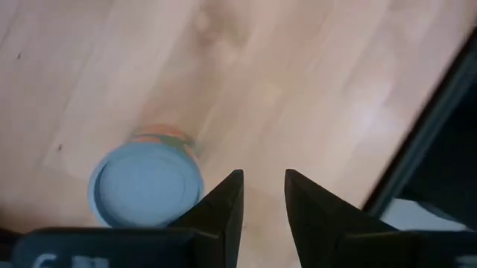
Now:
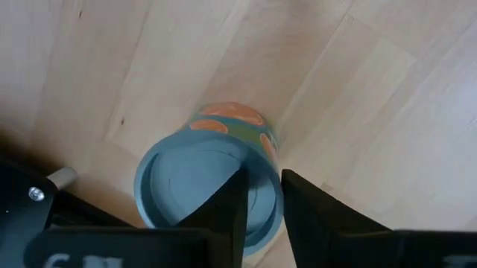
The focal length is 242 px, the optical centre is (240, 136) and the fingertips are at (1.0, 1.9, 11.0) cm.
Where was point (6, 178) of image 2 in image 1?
out of view
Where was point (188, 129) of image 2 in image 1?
[132, 143]
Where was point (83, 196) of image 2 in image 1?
[10, 225]
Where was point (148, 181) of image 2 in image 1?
[98, 187]
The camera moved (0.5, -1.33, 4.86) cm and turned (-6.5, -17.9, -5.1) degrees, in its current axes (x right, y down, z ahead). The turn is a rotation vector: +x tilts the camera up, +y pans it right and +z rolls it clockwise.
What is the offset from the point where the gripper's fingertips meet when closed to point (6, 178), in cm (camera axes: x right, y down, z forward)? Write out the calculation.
Match in image 1: out of view, so can't triangulate
Depth by eye ≈ 14.2 cm
Right of the camera ≈ -13.9 cm
Down from the camera ≈ 2.5 cm
From the fingertips = (right, down, depth) − fingertips = (-13.9, 2.5, 14.2) − (1.0, 1.9, 11.0) = (-14.9, 0.6, 3.2) cm
Would the fingertips close on that exact spot? no
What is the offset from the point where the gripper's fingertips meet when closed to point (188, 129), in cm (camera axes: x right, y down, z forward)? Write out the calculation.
Match in image 1: (132, 143)
Lens distortion: small
Without the rotation = (132, 143) rotated by (6.5, 17.9, 5.1) degrees = (215, 110)
Parallax in x = 215 − 188 = 27 px
Pixels from centre = 215 − 240 = -25 px
Depth = (focal length × move right − pixels from centre × move ahead) ÷ parallax = (242 × 0.5 − (-25) × 4.86) ÷ 27 = (121 − (-121.5)) ÷ 27 = 242.5 ÷ 27 = 9.0 cm
Right of the camera = (x − centre x) × depth ÷ focal length = (188 − 240) × 9.0 ÷ 242 = -1.9 cm
Down from the camera = (y − centre y) × depth ÷ focal length = (129 − 136) × 9.0 ÷ 242 = -0.3 cm
From the fingertips = (right, down, depth) − fingertips = (-1.9, -0.3, 9.0) − (1.0, 1.9, 11.0) = (-2.9, -2.2, -2.0) cm
Would the fingertips close on that exact spot? no
